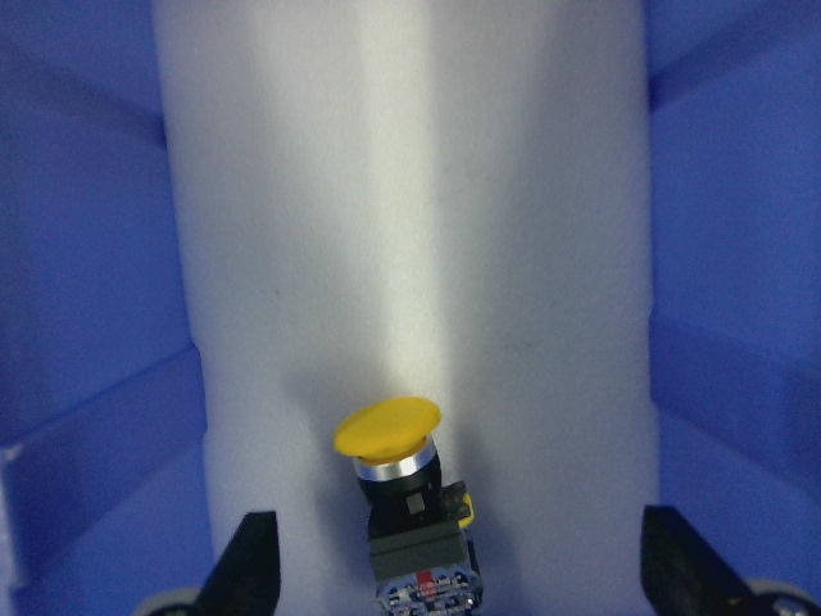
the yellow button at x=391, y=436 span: 4.0 cm
